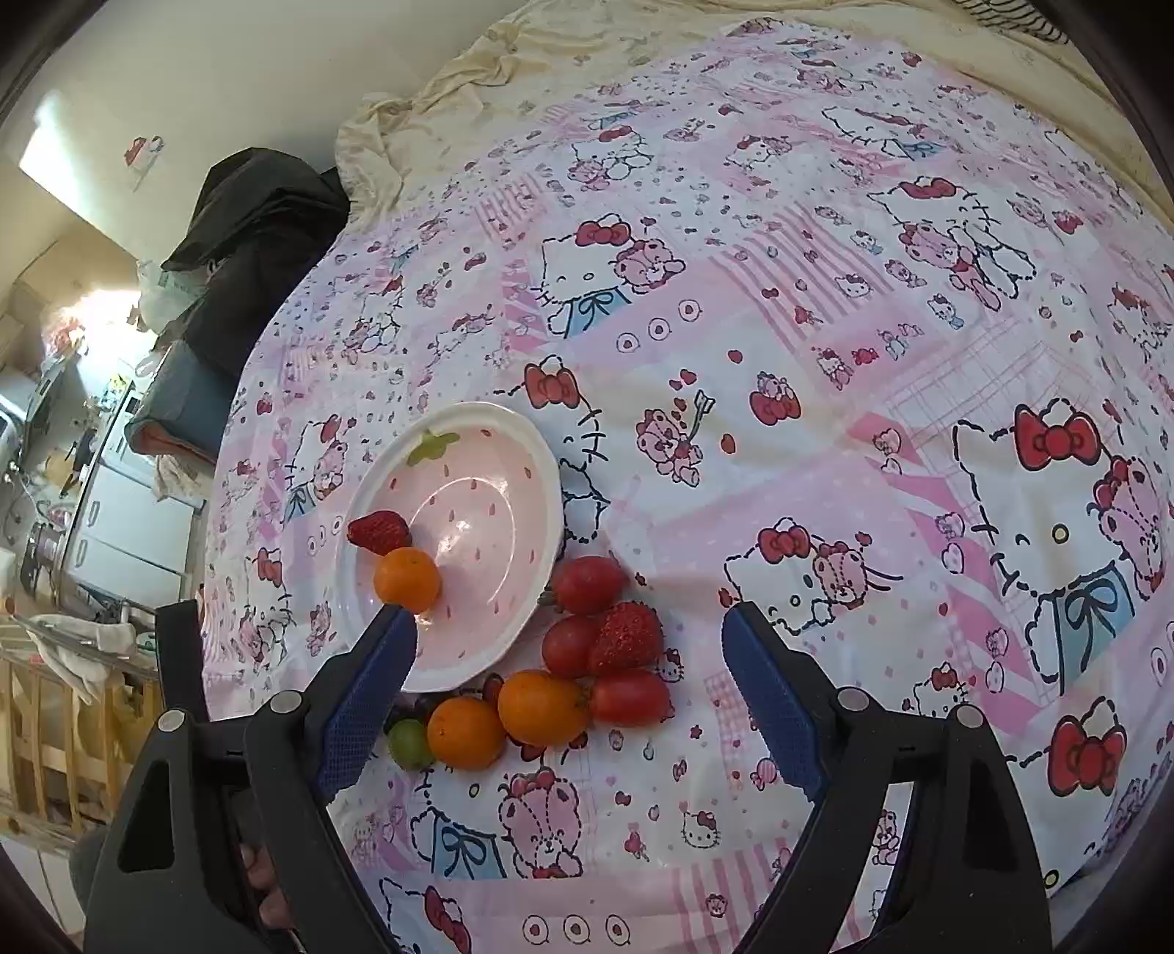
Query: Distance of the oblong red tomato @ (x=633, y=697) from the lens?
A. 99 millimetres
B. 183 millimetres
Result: B.
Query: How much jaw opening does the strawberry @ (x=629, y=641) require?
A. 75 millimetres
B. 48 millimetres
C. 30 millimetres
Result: C.
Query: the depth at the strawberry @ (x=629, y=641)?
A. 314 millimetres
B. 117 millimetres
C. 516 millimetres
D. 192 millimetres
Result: D.
